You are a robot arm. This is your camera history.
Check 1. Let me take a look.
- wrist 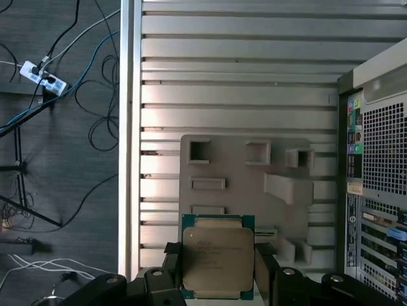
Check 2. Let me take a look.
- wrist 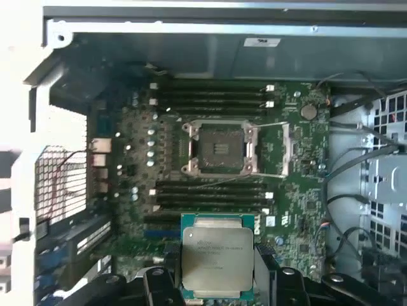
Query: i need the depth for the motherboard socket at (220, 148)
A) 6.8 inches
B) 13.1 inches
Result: B
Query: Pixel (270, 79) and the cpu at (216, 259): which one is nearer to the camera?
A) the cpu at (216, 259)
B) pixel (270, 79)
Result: A
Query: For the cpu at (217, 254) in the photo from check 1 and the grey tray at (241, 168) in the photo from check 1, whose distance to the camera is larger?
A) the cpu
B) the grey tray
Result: B
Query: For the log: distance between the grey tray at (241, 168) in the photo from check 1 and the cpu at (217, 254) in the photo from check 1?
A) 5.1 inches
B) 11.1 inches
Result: B
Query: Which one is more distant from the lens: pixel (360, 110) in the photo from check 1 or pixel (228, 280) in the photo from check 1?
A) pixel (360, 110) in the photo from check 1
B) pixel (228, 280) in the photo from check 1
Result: A
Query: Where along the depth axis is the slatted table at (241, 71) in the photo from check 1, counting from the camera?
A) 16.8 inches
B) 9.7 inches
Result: A
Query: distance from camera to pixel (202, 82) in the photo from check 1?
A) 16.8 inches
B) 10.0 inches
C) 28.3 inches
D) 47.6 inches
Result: A
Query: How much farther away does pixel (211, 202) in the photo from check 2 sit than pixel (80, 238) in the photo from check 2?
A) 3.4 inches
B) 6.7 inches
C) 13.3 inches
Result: A
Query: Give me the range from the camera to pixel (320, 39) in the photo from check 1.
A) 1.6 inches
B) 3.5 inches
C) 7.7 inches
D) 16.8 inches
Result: D
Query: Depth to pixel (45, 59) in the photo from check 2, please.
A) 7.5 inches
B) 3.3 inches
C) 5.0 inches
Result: A
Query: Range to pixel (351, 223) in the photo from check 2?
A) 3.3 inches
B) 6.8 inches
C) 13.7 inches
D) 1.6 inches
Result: C
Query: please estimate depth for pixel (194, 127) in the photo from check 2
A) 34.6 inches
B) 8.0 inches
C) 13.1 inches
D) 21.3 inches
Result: C
